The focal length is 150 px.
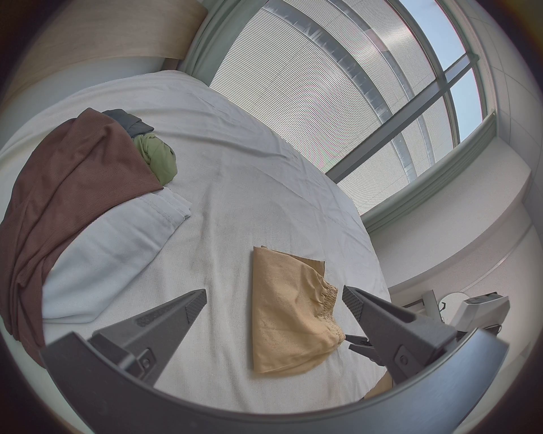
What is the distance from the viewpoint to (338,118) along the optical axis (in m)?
1.009

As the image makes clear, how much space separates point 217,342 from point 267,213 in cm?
32.2

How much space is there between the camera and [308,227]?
0.520 meters

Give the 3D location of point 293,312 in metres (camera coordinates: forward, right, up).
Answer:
(0.228, 0.040, -0.166)

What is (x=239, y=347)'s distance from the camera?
0.184 metres

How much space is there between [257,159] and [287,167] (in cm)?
20.1

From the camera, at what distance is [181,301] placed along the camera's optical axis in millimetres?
66

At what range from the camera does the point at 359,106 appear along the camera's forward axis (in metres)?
0.918

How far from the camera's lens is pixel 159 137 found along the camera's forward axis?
11.31 inches

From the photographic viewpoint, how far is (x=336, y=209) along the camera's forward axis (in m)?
0.874

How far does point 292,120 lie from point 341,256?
104.6cm

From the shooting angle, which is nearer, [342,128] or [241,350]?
[241,350]

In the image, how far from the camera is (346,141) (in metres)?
1.158

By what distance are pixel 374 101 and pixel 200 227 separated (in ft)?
5.035

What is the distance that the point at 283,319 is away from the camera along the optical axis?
22.2 cm

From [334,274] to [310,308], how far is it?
206 millimetres

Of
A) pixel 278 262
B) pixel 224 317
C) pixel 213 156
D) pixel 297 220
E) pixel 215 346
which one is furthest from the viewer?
pixel 297 220

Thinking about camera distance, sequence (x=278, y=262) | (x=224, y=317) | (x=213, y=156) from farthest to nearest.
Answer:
(x=213, y=156) > (x=278, y=262) > (x=224, y=317)

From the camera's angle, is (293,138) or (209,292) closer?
(209,292)

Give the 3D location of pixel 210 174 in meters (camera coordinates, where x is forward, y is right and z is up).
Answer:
(0.349, -0.155, 0.110)

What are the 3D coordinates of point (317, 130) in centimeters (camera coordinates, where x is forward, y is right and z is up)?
(109.3, 38.8, 72.7)

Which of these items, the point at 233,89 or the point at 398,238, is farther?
the point at 398,238

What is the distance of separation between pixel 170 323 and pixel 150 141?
0.322 metres
